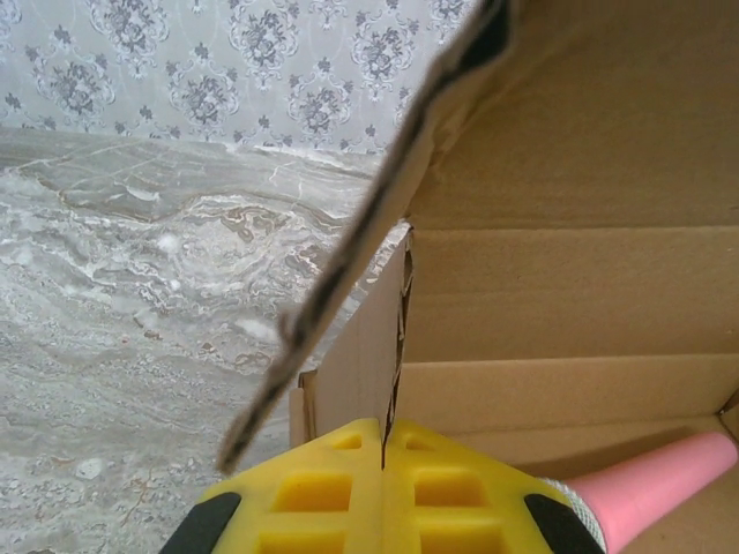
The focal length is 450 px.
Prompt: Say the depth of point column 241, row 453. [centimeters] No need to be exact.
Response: Approximately 23 cm.

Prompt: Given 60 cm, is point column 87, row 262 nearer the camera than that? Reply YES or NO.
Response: YES

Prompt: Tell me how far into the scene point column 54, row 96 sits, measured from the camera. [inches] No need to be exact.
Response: Around 17 in.

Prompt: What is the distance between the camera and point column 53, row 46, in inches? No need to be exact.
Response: Its depth is about 16 in.

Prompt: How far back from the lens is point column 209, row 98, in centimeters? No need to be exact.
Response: Close to 45 cm.

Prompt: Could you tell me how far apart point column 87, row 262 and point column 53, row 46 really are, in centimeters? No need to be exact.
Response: Straight line: 24 cm.

